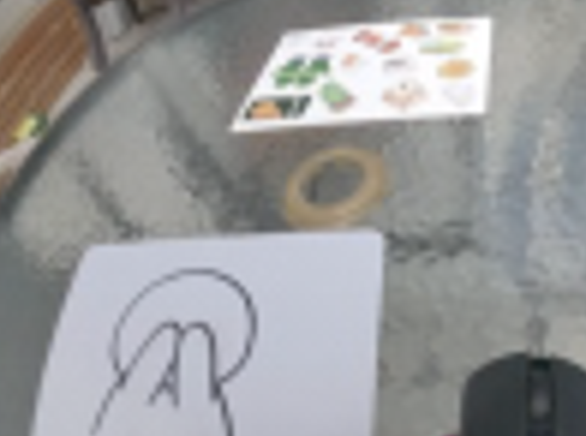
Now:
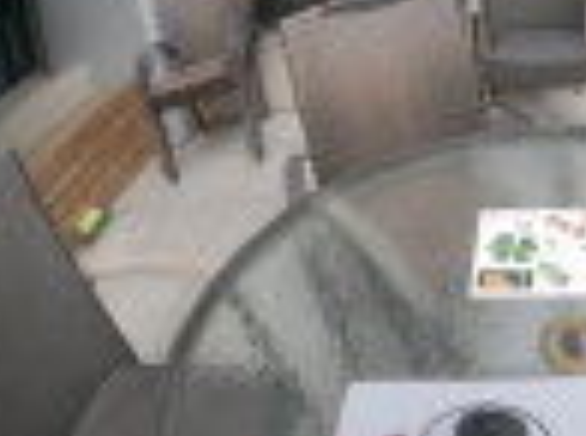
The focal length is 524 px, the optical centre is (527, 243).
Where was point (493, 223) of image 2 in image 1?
[291, 46]
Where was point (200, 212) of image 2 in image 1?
hidden
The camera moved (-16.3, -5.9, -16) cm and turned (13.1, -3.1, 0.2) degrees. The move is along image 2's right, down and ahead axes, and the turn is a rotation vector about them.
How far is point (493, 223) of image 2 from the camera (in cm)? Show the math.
Same point in image 1: (291, 46)
Lens distortion: too large to triangulate
Depth ≈ 65.9 cm
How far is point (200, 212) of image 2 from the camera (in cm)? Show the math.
Same point in image 1: hidden, so can't triangulate
Depth ≈ 208.7 cm
